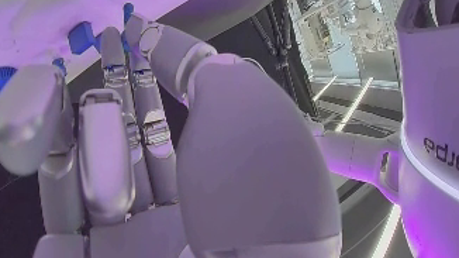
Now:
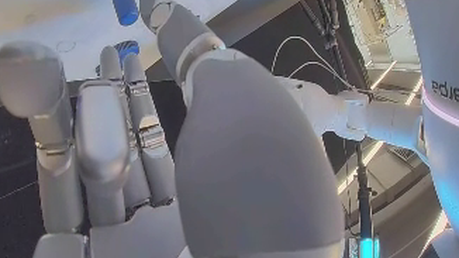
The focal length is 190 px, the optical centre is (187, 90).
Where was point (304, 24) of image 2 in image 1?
[254, 43]
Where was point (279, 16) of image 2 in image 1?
[227, 31]
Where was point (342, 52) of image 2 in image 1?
[289, 71]
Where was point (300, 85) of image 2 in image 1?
hidden
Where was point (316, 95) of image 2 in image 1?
hidden
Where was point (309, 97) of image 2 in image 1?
hidden
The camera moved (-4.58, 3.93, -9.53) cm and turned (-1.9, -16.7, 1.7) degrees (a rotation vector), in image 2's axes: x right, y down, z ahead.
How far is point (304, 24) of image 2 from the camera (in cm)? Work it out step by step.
Same point in image 1: (254, 43)
Lens distortion: too large to triangulate
Estimated depth ≈ 67.6 cm
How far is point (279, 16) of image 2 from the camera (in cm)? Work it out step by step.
Same point in image 1: (227, 31)
Lens distortion: too large to triangulate
Estimated depth ≈ 70.1 cm
